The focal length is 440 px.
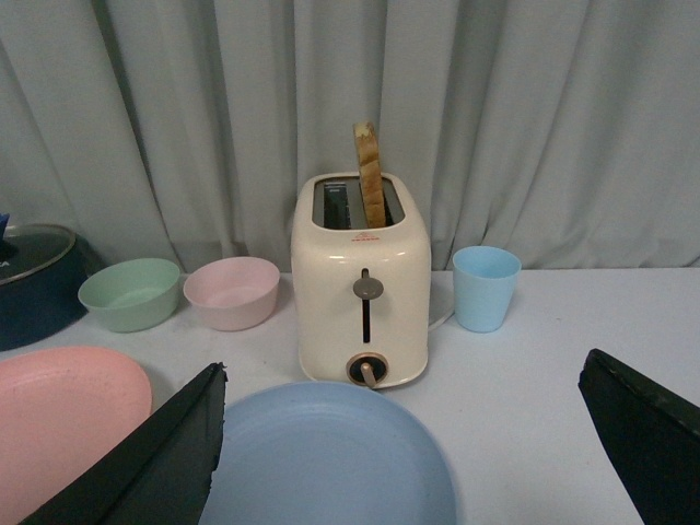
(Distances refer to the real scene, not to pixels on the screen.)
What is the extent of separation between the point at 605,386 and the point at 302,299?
0.32 metres

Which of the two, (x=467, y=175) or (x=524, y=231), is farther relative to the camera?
(x=524, y=231)

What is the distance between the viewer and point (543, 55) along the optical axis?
1.507ft

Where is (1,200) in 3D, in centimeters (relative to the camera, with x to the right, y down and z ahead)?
(-45.9, -8.8, 56.7)

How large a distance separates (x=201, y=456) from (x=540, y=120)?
1.713 ft

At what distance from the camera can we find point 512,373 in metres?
0.46

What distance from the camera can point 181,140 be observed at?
1.706 feet

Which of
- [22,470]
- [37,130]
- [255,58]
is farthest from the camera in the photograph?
[37,130]

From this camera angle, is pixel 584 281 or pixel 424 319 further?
pixel 584 281

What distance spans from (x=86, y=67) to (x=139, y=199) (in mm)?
160

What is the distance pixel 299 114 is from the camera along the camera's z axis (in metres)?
0.50

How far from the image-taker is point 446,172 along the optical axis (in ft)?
1.79

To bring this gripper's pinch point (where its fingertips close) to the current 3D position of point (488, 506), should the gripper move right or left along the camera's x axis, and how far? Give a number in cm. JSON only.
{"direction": "right", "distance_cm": 10.0}

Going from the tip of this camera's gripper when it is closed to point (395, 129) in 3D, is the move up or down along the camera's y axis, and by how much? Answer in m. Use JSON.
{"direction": "up", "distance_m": 0.184}

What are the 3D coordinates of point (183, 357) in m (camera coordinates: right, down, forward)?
(-0.189, 0.101, 0.491)

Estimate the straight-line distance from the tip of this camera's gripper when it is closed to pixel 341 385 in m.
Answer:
0.32

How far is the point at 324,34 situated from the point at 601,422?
1.551ft

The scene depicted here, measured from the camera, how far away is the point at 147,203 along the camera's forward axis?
0.56 m

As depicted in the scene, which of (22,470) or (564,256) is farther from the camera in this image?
(564,256)

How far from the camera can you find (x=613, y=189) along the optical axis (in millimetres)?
553

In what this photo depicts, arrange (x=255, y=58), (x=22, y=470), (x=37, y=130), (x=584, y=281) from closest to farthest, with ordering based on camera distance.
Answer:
1. (x=22, y=470)
2. (x=255, y=58)
3. (x=37, y=130)
4. (x=584, y=281)

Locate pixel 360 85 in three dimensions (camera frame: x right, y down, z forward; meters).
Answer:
(0.011, -0.207, 0.494)

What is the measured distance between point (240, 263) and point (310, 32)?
29.8 centimetres

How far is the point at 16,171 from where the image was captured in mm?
540

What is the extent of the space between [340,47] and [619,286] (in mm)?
483

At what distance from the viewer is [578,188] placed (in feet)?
1.84

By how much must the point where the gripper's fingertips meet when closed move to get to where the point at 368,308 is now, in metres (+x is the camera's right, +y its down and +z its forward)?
(0.007, 0.013, 0.272)
